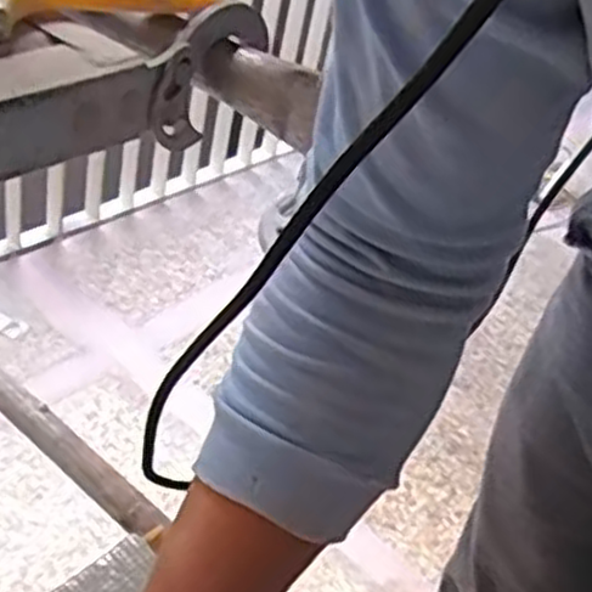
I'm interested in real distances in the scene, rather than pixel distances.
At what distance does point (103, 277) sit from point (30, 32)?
4.217 ft

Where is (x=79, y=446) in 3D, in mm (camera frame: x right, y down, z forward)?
(-187, 130, 735)

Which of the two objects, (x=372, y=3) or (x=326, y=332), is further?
(x=326, y=332)

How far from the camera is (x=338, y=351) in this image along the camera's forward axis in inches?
15.58

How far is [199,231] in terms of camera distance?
191.9 cm

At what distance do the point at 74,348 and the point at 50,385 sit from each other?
0.340ft

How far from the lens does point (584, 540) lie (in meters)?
0.547

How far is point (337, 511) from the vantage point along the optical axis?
16.14 inches

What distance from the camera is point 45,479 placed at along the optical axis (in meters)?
1.299

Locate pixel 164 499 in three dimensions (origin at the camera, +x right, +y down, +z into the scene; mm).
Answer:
(-200, 307, 1300)

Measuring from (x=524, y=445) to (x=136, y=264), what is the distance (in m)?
1.286

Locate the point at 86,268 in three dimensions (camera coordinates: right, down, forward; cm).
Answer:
(-42.4, -5.6, 173.3)

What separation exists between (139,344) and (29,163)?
115.0cm

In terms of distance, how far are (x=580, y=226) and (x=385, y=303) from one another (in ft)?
0.631

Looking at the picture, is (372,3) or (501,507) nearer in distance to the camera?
(372,3)

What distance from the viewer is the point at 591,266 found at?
0.542 m

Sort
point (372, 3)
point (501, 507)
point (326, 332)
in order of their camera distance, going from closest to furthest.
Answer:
point (372, 3) → point (326, 332) → point (501, 507)

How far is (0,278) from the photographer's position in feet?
5.390

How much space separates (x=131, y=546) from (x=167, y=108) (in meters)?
0.313

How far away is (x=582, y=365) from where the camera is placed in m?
0.541

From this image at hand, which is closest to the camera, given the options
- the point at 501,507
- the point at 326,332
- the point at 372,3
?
the point at 372,3

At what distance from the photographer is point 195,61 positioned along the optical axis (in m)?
0.480
